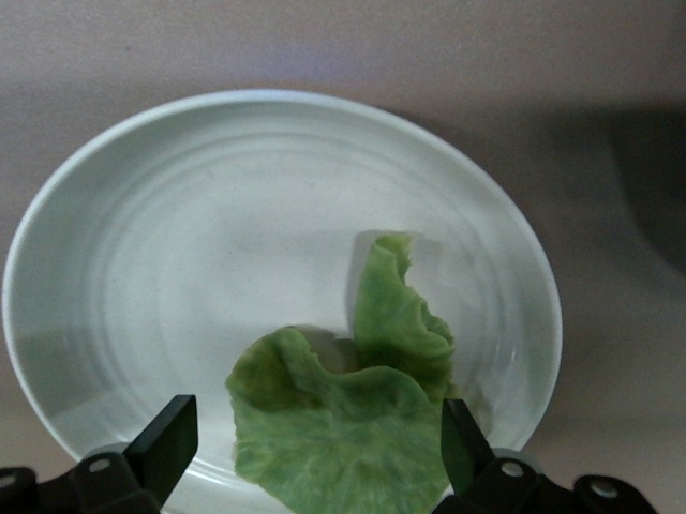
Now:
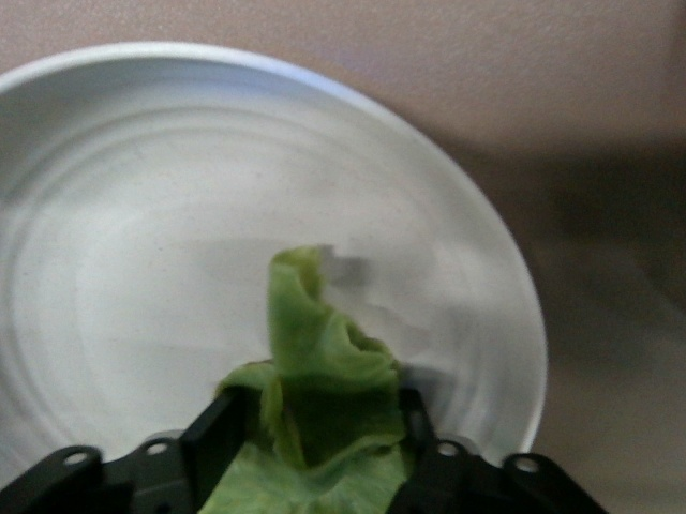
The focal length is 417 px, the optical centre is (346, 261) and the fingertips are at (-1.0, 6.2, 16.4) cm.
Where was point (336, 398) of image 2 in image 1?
[398, 362]
